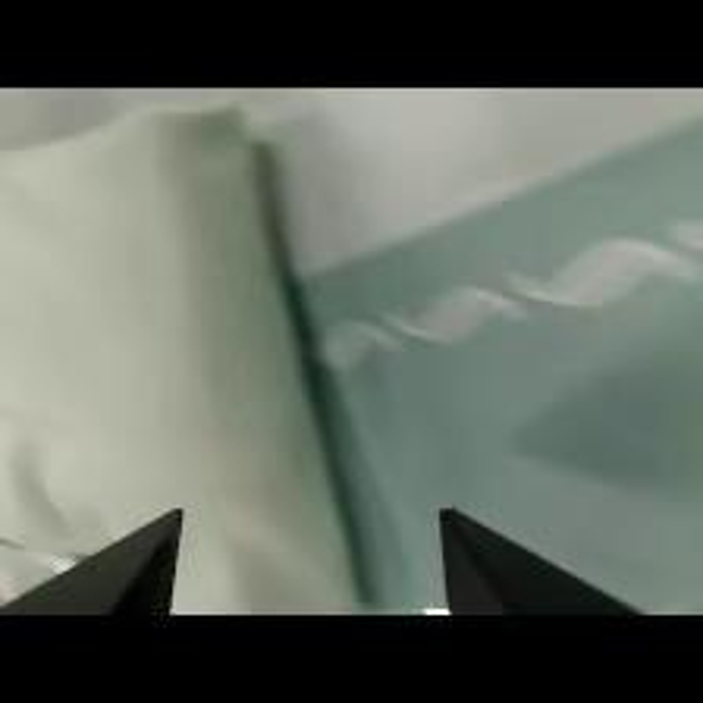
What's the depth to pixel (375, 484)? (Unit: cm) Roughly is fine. 21 centimeters.
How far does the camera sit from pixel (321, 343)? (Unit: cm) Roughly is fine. 20 centimeters.
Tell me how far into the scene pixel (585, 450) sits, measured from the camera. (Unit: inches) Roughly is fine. 6 inches.
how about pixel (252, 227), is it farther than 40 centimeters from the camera No.
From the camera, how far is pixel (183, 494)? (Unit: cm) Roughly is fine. 25 centimeters.
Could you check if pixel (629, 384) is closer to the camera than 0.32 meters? Yes.
